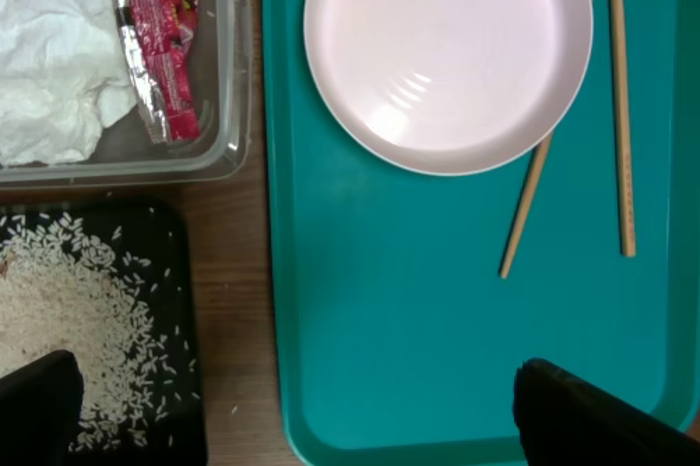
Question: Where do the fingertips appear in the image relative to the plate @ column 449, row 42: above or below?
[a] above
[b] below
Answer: [b] below

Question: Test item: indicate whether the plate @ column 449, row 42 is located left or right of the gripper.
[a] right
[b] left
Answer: [a] right

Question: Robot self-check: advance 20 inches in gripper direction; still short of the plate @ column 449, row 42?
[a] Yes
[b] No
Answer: [b] No

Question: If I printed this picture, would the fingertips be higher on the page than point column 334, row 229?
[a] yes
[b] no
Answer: [b] no

